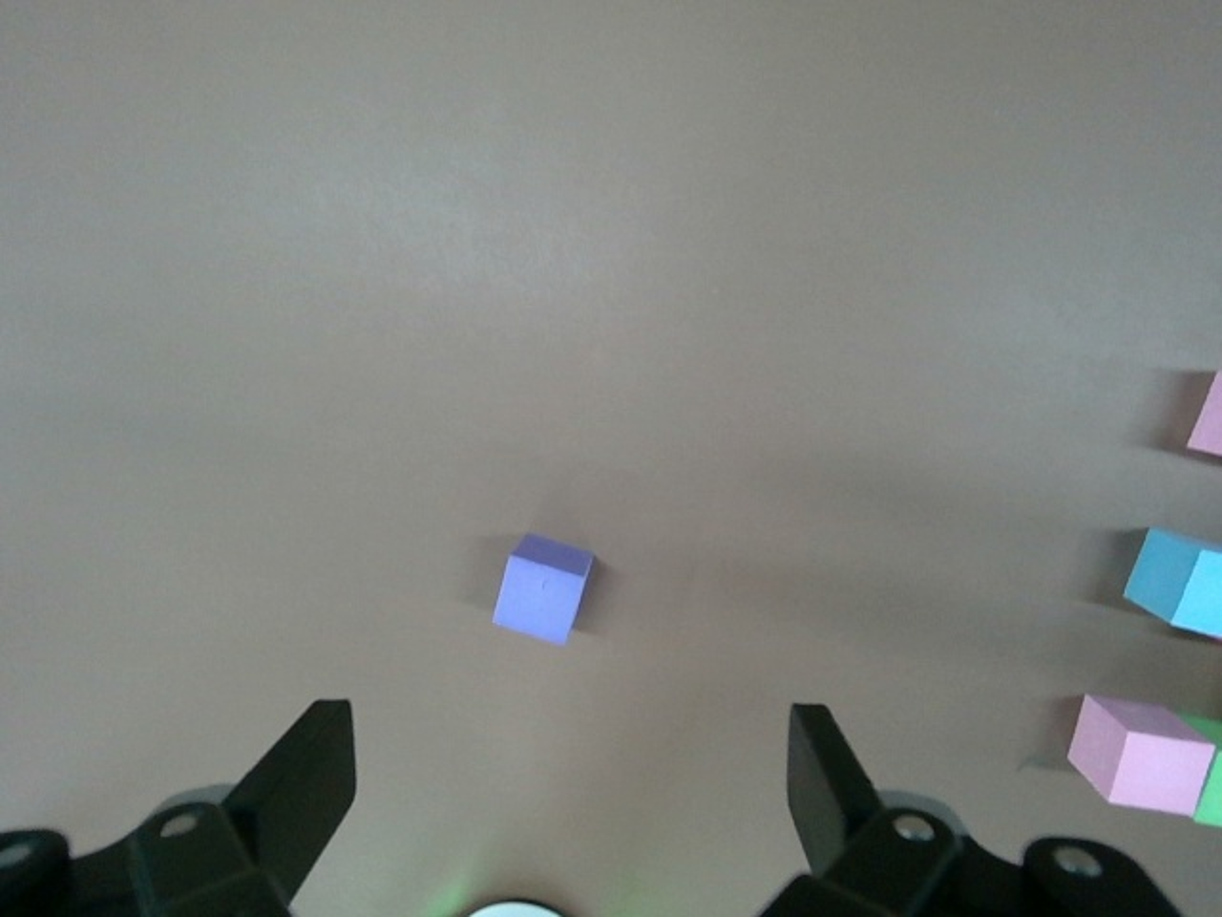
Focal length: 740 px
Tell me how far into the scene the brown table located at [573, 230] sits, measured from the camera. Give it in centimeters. 57.9 cm.
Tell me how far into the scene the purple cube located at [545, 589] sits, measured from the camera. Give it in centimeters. 57.2 cm.
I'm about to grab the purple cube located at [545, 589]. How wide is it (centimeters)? 6.5 cm.
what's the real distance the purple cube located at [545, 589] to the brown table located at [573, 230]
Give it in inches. 11.1 in.
